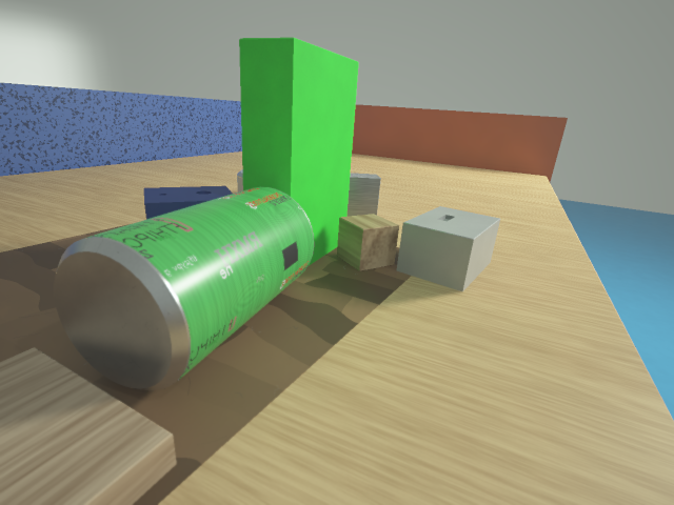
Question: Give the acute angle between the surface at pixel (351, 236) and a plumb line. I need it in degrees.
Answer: approximately 0°

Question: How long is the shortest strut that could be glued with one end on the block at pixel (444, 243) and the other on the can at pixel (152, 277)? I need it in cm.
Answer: approximately 7.6cm

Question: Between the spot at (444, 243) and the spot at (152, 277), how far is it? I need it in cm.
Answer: approximately 19.3cm

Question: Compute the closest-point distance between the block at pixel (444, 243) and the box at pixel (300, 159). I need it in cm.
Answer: approximately 6.1cm

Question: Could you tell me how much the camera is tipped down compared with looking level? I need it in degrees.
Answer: approximately 21°

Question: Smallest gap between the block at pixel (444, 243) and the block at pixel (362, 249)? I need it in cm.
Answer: approximately 0.7cm

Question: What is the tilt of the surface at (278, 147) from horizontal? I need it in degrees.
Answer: approximately 90°

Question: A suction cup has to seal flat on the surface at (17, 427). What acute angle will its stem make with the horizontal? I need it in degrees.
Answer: approximately 90°

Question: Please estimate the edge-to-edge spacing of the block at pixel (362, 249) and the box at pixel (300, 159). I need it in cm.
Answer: approximately 0.8cm

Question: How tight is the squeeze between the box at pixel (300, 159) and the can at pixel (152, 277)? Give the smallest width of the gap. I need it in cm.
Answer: approximately 0.5cm

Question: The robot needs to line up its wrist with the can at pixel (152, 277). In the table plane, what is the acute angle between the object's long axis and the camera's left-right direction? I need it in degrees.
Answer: approximately 70°

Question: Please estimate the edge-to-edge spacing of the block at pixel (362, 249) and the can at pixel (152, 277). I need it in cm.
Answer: approximately 4.9cm

